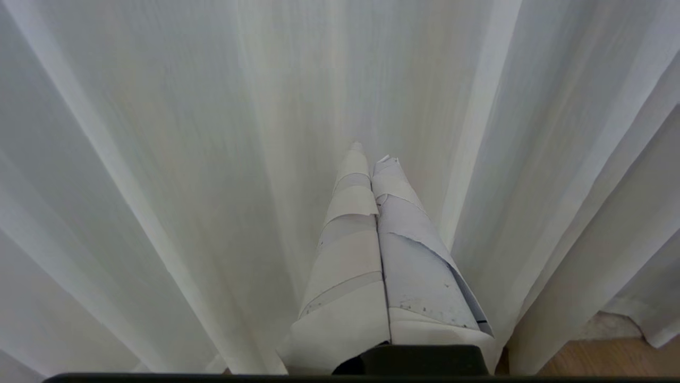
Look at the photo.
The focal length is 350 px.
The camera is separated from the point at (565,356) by 86 cm.
